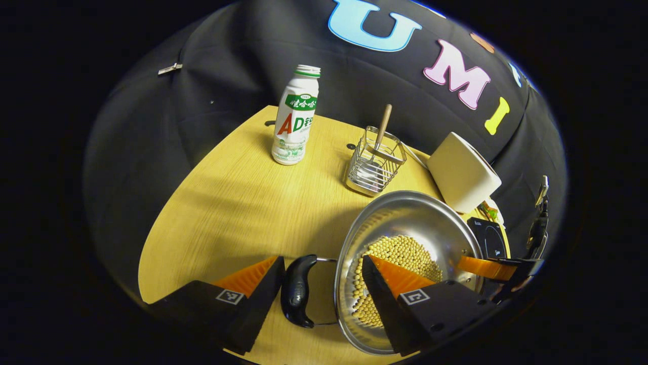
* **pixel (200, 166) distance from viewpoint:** 21.7 cm
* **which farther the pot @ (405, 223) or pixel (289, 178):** Pixel (289, 178)
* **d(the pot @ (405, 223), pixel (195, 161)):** 76.4 cm
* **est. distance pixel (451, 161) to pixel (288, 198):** 44.8 cm
